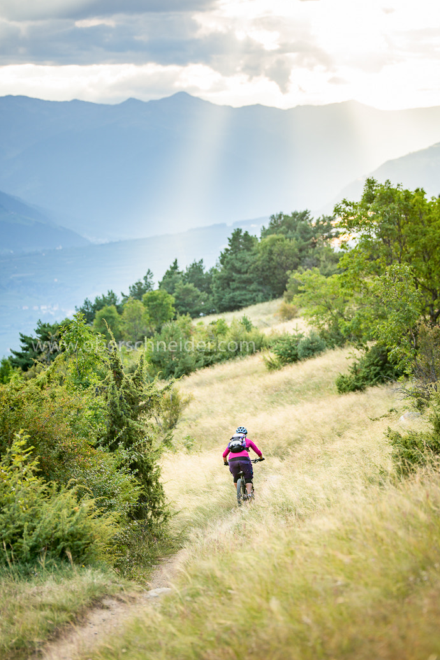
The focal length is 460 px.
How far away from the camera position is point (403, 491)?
5275mm

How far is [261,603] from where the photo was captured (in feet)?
12.3

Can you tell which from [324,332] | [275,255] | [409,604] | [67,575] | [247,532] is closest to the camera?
[409,604]

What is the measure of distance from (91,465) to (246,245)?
225ft

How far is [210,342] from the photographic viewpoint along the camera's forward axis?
32.4 meters

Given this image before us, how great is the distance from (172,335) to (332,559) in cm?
2718

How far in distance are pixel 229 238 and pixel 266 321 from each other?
101 ft

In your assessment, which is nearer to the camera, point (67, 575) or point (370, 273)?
point (67, 575)

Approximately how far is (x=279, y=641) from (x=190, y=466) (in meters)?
9.90

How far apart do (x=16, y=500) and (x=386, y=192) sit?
51.5 feet

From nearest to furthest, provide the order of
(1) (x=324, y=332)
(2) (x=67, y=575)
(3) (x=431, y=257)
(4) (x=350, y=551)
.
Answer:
(4) (x=350, y=551)
(2) (x=67, y=575)
(3) (x=431, y=257)
(1) (x=324, y=332)

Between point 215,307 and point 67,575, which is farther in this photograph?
point 215,307

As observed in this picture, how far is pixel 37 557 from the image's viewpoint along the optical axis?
17.9ft

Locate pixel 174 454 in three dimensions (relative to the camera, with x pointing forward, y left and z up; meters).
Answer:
(14.85, 1.47, -4.03)

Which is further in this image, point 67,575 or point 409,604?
point 67,575

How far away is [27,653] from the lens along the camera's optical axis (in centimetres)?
417

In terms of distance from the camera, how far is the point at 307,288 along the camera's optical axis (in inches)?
1104

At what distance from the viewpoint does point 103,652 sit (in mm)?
3985

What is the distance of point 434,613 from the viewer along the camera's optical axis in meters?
2.91

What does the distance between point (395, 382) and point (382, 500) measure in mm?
11836

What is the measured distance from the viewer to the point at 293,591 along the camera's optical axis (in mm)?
3786

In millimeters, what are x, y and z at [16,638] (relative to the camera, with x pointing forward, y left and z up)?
(4202, 1873, -2833)

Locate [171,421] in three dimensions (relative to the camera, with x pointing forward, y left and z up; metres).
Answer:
(18.71, 1.95, -3.70)
